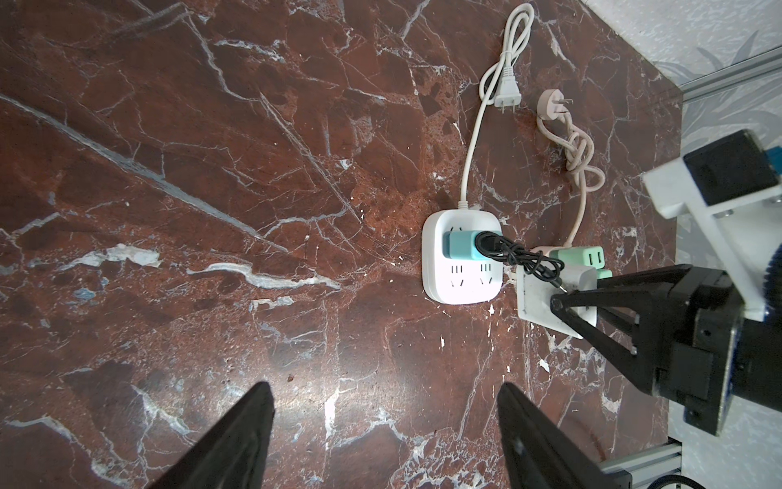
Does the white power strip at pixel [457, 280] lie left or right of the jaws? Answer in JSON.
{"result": "right"}

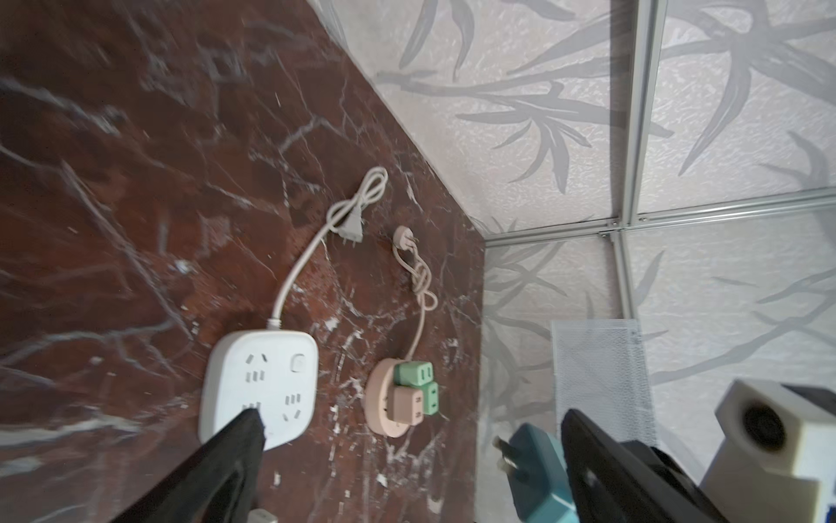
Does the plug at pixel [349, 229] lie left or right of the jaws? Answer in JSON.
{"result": "left"}

